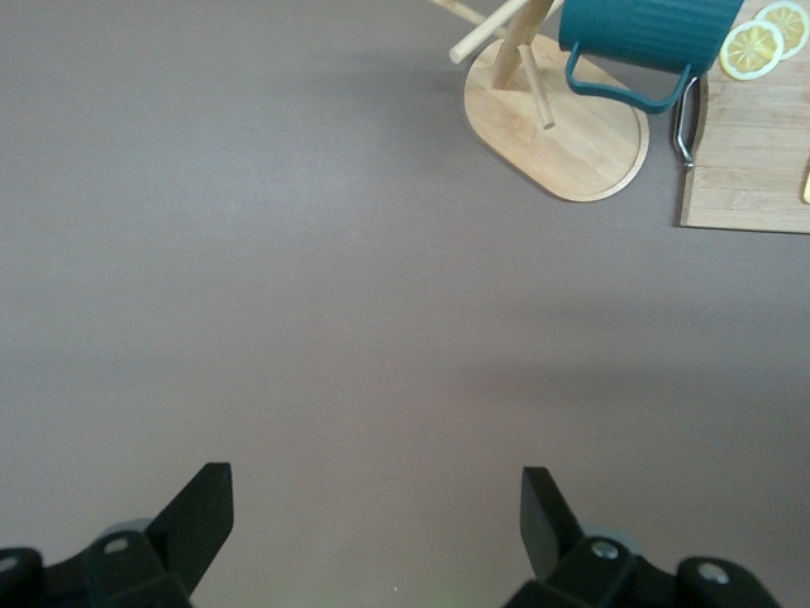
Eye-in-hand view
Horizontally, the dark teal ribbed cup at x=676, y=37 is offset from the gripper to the right.
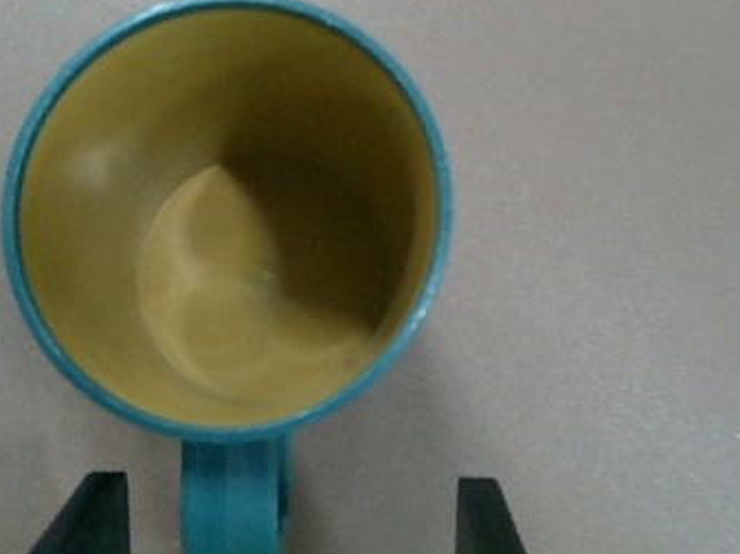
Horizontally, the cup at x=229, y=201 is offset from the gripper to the left.
